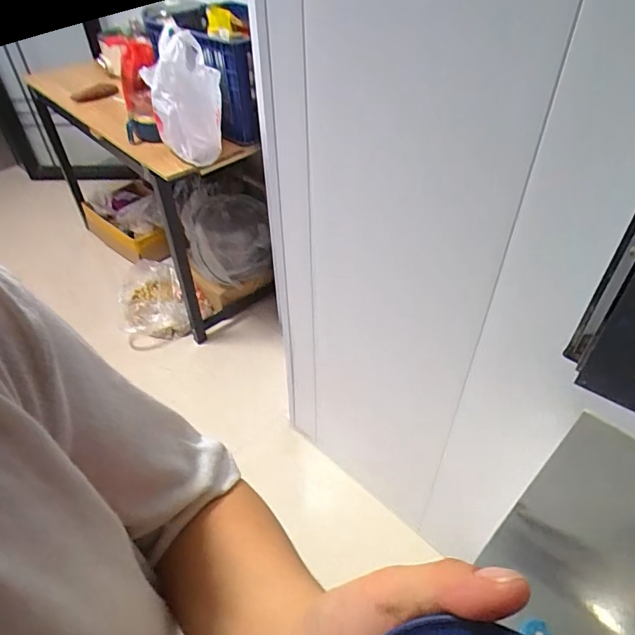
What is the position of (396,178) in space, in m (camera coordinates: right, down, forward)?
(0.144, -0.255, 0.868)

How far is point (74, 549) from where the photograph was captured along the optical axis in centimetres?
20.5

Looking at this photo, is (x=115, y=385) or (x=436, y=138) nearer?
(x=115, y=385)

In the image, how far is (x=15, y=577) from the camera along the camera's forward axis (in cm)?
17.5

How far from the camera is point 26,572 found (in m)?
0.180

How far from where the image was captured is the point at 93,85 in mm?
1990

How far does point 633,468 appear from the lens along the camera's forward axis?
618 mm

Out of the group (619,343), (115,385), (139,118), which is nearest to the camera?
(115,385)

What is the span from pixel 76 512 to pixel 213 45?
1.554 meters

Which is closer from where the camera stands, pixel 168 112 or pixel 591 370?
pixel 591 370

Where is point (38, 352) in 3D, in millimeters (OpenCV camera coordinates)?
(-127, 16, 216)

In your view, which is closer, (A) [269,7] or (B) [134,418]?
(B) [134,418]

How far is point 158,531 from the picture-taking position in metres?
0.281

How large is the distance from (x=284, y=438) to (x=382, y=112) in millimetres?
1267

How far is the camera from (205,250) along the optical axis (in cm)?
193.3

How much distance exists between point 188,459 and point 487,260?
34.30 inches

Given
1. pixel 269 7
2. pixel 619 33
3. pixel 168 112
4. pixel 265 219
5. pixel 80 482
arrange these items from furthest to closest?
pixel 265 219 > pixel 168 112 > pixel 269 7 > pixel 619 33 > pixel 80 482

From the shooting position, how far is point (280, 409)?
1710 mm

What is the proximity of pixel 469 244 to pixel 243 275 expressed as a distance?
116.9 centimetres

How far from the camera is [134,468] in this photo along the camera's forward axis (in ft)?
0.846

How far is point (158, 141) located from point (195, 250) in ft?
1.808

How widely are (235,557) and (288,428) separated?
1469mm

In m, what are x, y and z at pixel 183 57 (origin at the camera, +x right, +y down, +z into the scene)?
(-0.364, -0.711, 1.294)
